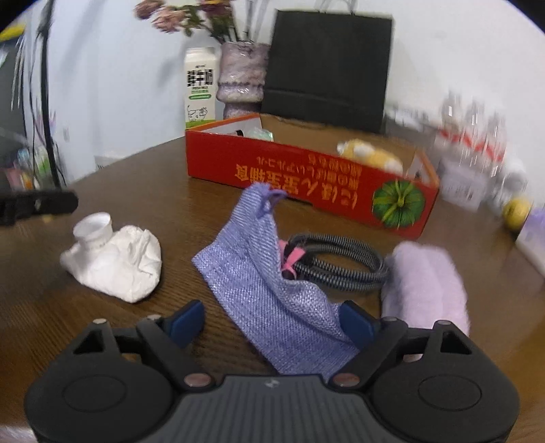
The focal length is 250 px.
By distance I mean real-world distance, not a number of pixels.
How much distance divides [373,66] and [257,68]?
24.6 cm

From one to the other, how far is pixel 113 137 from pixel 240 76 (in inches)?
30.29

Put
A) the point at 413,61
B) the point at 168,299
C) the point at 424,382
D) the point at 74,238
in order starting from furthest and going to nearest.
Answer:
1. the point at 413,61
2. the point at 74,238
3. the point at 168,299
4. the point at 424,382

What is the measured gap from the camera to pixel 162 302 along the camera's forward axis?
0.542ft

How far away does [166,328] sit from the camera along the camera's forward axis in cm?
9.7

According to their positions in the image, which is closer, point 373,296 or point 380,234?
point 373,296

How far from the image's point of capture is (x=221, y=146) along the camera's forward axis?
0.976 feet

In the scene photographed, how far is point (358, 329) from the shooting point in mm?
112

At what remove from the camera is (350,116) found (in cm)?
42.6

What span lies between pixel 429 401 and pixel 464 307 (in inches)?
4.95

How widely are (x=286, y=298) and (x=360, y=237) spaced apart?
0.15 m

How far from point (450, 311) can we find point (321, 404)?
12.4cm

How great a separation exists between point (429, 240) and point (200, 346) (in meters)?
0.27

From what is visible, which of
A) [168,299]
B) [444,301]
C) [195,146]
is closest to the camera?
[444,301]

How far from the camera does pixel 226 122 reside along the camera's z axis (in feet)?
1.26

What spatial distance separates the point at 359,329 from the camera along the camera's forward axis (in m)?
0.11

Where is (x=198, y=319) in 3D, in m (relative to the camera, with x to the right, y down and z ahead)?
(-0.040, 0.040, 0.128)

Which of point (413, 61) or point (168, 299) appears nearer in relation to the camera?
point (168, 299)

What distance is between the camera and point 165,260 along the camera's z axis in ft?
0.66

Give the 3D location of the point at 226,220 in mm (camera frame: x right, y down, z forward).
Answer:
(-49, -26, 259)

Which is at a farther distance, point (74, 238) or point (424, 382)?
point (74, 238)

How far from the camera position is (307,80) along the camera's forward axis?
1.393ft

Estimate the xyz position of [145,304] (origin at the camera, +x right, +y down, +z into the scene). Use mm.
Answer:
(-91, 42, 161)
